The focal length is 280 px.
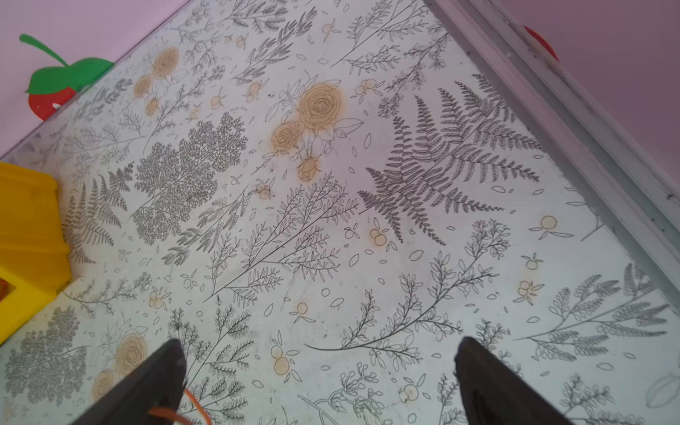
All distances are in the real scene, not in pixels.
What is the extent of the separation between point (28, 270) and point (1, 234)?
0.040 metres

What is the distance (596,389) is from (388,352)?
0.111 metres

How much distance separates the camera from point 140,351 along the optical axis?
10.04 inches

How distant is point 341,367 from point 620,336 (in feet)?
0.535

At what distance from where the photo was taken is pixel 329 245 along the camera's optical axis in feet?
0.734

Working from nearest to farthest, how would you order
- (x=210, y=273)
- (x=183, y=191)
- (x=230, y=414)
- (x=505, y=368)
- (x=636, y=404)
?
(x=505, y=368) < (x=636, y=404) < (x=230, y=414) < (x=210, y=273) < (x=183, y=191)

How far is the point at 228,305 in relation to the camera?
0.783 feet

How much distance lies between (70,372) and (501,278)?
1.315 ft

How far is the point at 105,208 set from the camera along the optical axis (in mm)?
301

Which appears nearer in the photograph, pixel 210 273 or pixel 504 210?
pixel 504 210

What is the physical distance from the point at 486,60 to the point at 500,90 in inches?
1.13

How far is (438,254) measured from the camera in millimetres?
201

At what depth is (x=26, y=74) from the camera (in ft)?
1.117

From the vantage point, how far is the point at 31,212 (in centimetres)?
28.9

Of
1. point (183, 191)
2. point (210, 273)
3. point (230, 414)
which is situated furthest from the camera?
point (183, 191)

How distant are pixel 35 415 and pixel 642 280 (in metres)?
0.517

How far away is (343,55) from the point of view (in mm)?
251

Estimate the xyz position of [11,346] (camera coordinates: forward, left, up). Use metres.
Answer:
(0.304, 0.378, -0.144)

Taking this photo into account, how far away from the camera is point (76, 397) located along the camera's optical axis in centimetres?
26.6

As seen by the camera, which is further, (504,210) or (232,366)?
(232,366)

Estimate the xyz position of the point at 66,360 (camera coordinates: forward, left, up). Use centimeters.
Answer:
(27.8, 28.3, -14.3)

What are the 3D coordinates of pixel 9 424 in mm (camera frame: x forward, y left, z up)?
(284, 350, -209)
